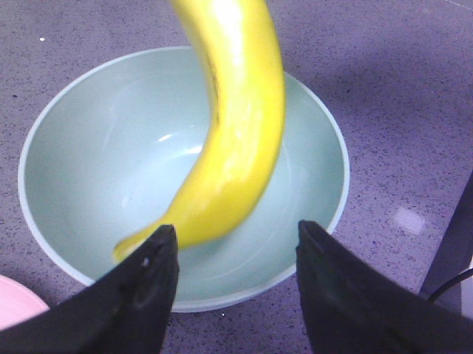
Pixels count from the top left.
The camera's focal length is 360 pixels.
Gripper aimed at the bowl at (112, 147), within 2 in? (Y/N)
N
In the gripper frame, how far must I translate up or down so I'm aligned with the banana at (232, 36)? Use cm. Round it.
It's 7 cm up in the gripper's frame.
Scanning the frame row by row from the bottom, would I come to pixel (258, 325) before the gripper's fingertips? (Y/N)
Y.
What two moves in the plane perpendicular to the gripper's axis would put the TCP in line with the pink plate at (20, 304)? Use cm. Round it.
Shift 14 cm left and 10 cm down.
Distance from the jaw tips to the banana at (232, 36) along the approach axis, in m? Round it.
Roughly 0.07 m.
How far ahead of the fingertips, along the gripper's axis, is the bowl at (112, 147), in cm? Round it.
Approximately 18 cm.
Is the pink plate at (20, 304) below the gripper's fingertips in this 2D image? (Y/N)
Y.
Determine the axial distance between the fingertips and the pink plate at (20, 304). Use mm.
93 mm from the fingertips.
